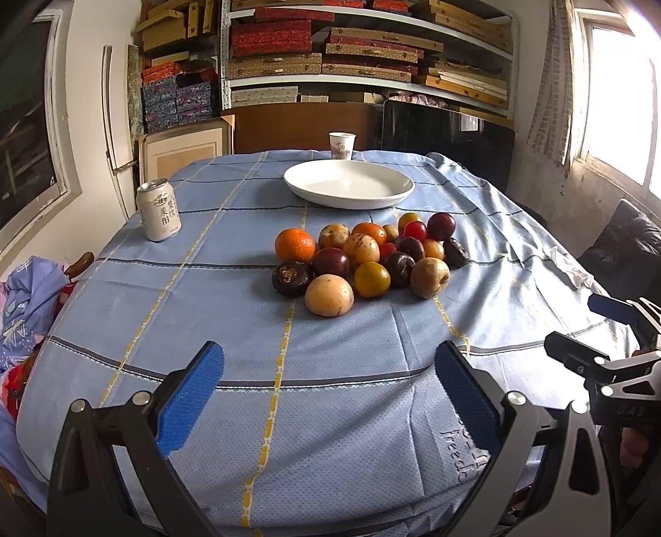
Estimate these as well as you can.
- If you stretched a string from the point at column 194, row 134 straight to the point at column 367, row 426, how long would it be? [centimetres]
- 160.2 centimeters
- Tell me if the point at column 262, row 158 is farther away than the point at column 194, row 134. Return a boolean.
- false
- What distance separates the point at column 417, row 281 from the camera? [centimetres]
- 26.1 centimeters
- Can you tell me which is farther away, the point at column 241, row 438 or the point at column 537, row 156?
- the point at column 537, row 156
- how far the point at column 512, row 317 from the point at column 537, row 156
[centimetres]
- 167.5 centimeters
